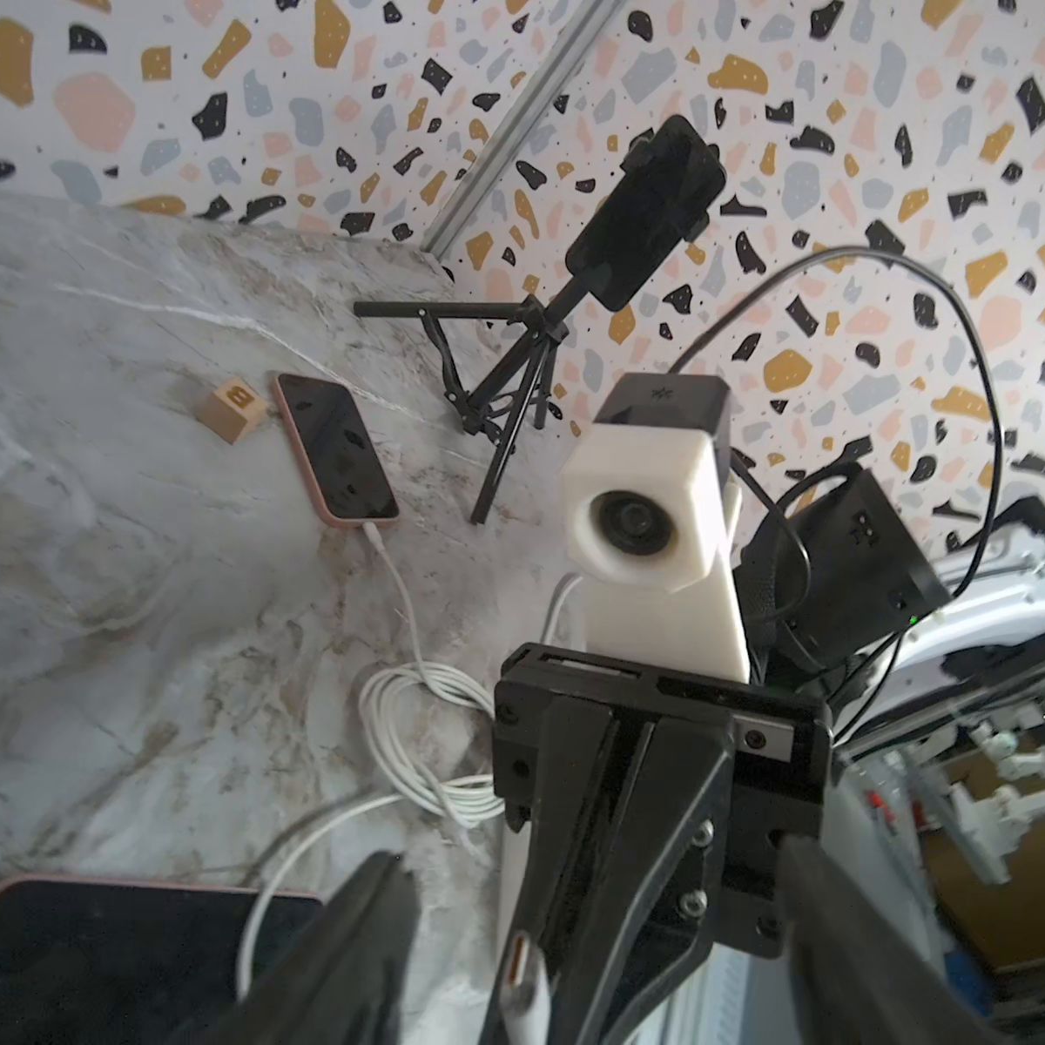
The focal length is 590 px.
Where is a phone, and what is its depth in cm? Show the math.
Position in the image: (339, 459)
Opposite edges: (304, 376), (362, 522)
Span in the image = √((362 - 304)² + (522 - 376)²) = 157 px
Physical span ≈ 14.5 cm
Depth = focal length · physical span / span in the image = 590 · 14.5 / 157 = 54.5 cm
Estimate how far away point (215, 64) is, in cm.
48.4
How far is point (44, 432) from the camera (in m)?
0.358
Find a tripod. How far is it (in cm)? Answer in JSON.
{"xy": [489, 407], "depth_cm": 70.3}
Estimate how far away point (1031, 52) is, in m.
0.670
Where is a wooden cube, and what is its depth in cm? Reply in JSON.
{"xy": [234, 407], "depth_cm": 43.4}
